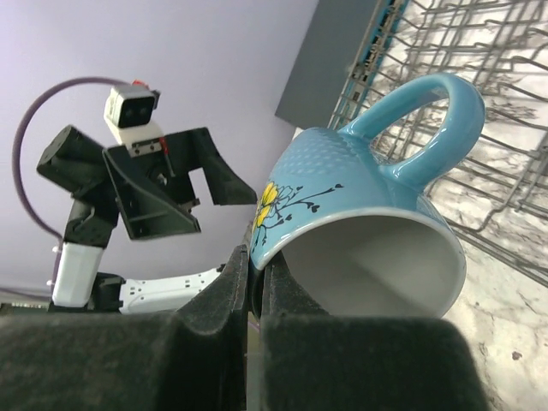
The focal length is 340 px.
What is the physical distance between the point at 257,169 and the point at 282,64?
11.09 inches

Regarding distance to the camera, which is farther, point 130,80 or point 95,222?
point 130,80

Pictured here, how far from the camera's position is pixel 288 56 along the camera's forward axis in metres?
0.85

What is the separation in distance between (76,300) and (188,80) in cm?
53.0

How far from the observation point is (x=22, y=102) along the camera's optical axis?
69.2 cm

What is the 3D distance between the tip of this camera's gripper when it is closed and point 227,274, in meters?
0.04

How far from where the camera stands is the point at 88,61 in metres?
0.71

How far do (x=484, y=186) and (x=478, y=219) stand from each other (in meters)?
0.04

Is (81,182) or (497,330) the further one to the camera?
(81,182)

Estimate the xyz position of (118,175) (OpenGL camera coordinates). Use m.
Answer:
(-0.159, 0.032, -0.337)

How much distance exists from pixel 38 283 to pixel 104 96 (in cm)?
50.1

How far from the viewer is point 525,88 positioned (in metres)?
0.39

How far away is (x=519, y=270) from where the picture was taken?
0.35 metres

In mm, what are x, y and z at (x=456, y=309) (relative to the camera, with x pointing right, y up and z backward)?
(217, -122, -400)

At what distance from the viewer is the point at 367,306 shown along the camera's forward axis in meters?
0.16

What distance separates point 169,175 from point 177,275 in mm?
632

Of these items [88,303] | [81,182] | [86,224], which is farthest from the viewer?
[88,303]

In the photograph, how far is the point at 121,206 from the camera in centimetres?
34.5

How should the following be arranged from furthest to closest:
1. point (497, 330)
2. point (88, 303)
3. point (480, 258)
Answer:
point (88, 303), point (480, 258), point (497, 330)

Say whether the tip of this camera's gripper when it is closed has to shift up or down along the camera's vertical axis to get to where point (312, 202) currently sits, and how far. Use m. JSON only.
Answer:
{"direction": "up", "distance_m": 0.021}

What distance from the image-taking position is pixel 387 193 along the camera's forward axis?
0.11 m

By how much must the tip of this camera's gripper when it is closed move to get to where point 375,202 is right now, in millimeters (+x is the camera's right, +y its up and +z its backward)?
(37, 21, 42)

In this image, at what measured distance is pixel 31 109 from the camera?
69.4 centimetres

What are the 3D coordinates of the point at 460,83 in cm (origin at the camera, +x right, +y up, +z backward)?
(6.2, 4.2, -11.3)

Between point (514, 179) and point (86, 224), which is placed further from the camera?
point (86, 224)

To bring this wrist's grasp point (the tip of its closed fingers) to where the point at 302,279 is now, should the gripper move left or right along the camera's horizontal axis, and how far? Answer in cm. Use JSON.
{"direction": "right", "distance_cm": 1.9}

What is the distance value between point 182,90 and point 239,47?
171 mm
